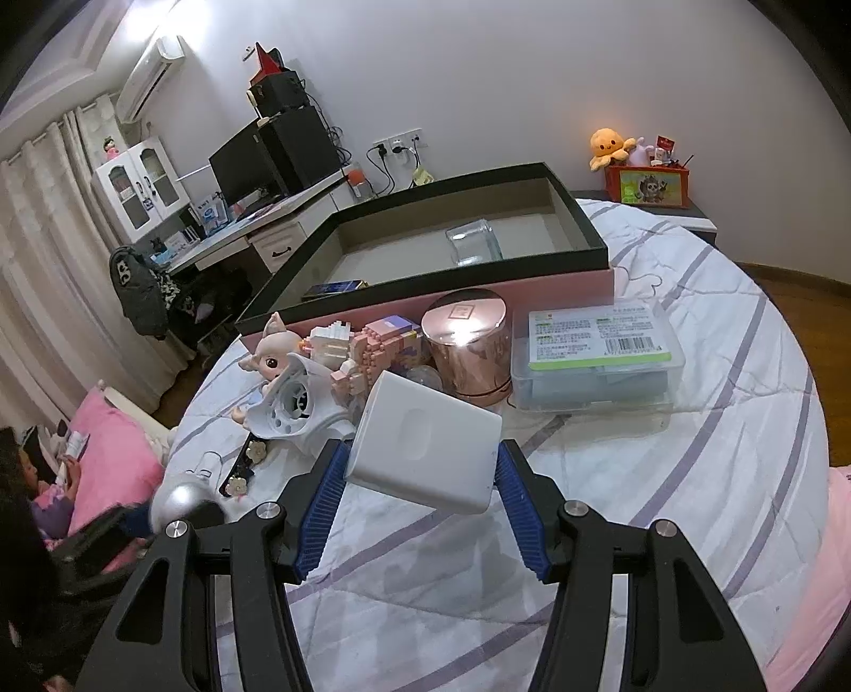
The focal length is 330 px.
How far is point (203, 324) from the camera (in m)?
1.598
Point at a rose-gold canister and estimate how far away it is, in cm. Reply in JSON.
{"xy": [468, 341], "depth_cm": 15.5}
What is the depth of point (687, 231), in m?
0.225
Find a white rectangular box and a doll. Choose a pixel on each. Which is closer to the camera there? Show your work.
White rectangular box: at (426, 450), depth ≈ 10.3 cm
Doll: at (274, 357), depth ≈ 20.6 cm
Comparison: 10.3 < 20.6
Closer to the camera: white rectangular box
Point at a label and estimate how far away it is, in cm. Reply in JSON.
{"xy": [596, 357], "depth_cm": 13.6}
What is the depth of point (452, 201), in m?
0.357
